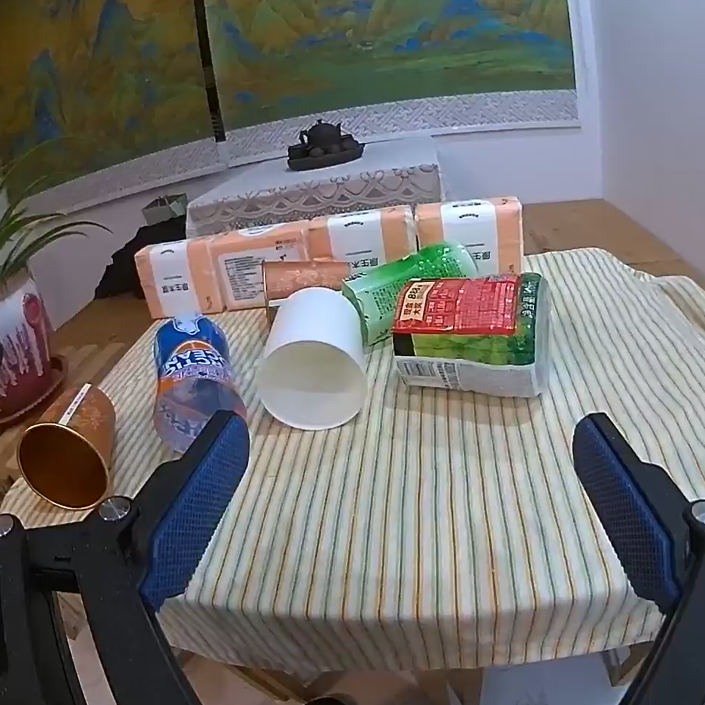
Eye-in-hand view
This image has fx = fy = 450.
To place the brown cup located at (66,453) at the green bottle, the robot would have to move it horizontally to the right in the image.
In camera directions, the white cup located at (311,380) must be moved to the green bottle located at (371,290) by 33 mm to the right, 59 mm up and 93 mm forward.
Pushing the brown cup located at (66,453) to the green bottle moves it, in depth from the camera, farther
